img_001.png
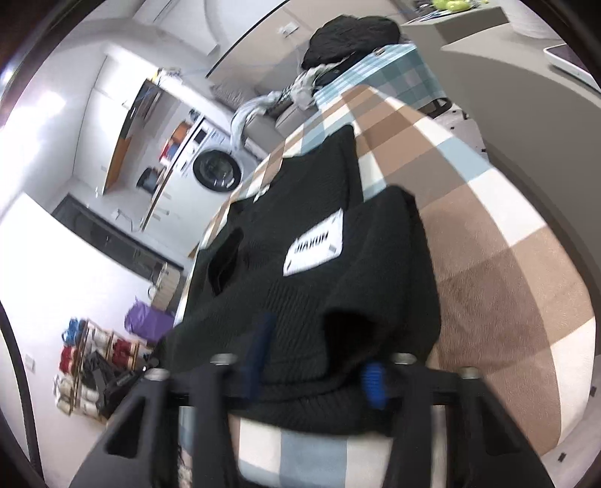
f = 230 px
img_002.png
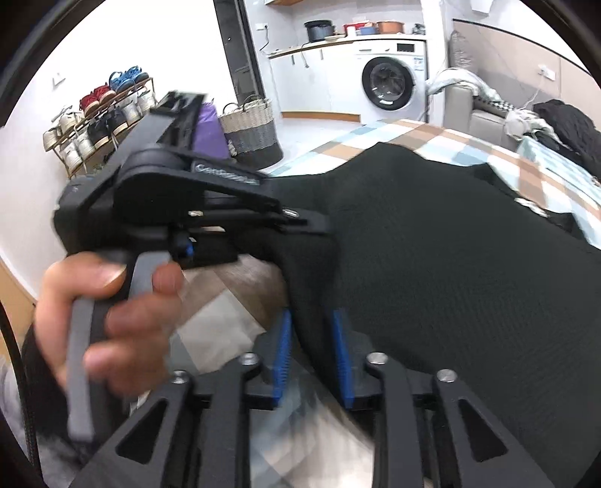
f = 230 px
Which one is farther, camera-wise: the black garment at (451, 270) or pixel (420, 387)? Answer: black garment at (451, 270)
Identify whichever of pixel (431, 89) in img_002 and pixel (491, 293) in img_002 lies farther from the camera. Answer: pixel (431, 89) in img_002
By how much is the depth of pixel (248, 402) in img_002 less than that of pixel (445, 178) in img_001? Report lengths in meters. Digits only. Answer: 0.09
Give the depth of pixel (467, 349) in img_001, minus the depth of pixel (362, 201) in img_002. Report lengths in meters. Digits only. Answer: -0.10
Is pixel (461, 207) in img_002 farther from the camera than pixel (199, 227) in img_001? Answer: no
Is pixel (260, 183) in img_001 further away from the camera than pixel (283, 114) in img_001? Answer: no
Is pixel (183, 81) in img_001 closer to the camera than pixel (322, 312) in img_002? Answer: no
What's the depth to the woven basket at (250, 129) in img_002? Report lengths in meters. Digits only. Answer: 1.30
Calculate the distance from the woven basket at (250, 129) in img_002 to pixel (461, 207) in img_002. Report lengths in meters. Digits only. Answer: 1.46
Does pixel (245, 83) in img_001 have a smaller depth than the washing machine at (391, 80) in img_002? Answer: no
